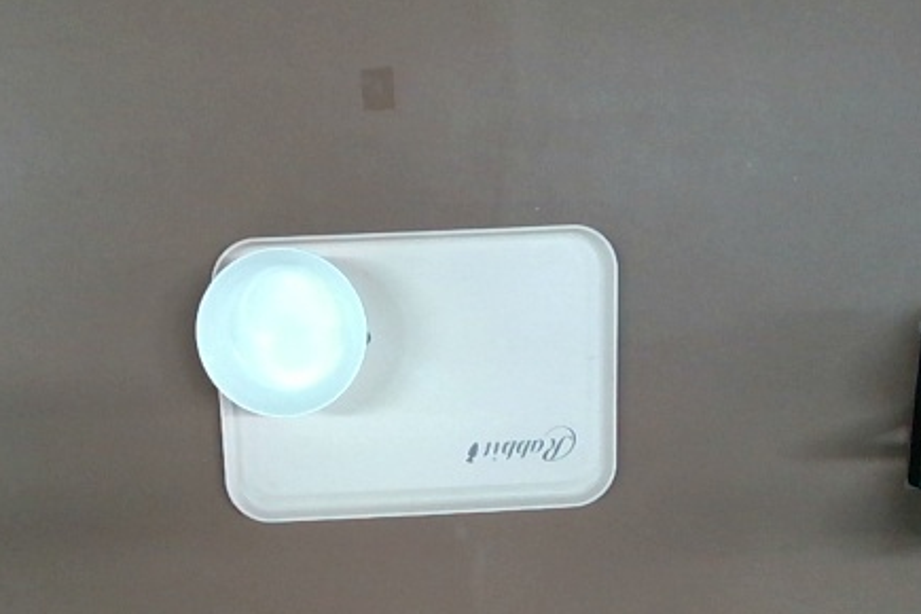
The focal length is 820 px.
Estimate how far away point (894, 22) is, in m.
0.605
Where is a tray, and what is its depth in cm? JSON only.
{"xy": [500, 360], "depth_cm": 63.5}
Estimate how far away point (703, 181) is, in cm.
62.0
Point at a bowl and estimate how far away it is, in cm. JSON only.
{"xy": [282, 333], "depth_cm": 60.9}
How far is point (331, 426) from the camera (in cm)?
64.1
